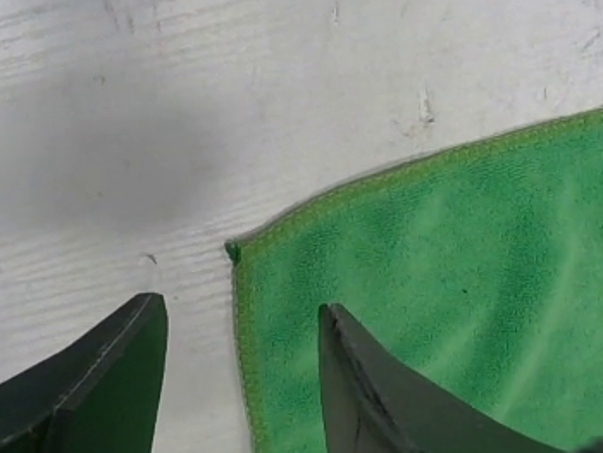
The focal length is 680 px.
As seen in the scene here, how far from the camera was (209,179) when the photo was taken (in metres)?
0.201

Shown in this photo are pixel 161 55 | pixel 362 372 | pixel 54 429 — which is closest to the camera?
pixel 54 429

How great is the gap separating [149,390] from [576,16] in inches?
6.94

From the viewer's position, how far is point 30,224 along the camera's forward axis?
189mm

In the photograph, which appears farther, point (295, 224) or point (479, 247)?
point (479, 247)

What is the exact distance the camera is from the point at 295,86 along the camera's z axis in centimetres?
20.0

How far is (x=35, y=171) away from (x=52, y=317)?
4.5cm

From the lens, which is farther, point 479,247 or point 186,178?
point 479,247

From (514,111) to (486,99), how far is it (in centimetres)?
1.1

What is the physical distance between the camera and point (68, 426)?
7.9 centimetres

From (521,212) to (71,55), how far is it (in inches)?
6.02

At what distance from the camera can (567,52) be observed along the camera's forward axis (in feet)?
0.728

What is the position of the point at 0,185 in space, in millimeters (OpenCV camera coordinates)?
(-84, -11, 184)

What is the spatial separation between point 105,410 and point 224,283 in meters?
0.115

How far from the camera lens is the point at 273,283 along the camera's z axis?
0.711ft

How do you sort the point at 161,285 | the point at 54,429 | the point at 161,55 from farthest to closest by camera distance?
1. the point at 161,285
2. the point at 161,55
3. the point at 54,429

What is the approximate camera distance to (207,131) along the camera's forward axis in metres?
0.196

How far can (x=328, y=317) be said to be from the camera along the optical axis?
134 millimetres

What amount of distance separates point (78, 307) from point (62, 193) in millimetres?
36

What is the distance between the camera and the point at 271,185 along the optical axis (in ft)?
0.681

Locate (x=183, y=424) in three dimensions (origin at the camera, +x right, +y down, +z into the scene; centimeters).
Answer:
(-4.0, 6.7, 22.4)

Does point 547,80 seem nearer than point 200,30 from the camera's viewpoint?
No

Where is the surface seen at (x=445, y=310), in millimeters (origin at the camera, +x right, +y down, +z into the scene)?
(50, 30, 239)
